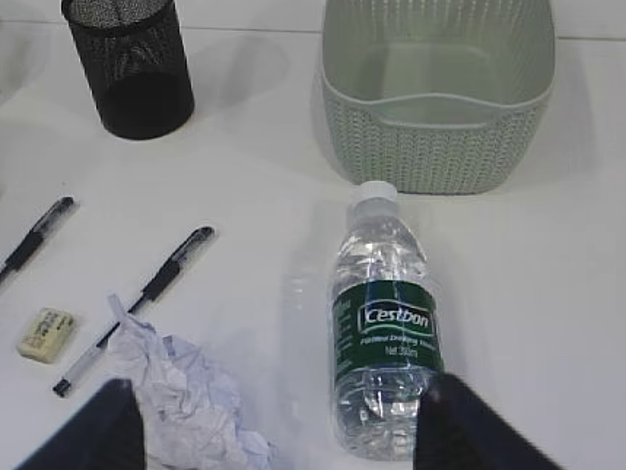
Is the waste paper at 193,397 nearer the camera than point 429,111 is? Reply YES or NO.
YES.
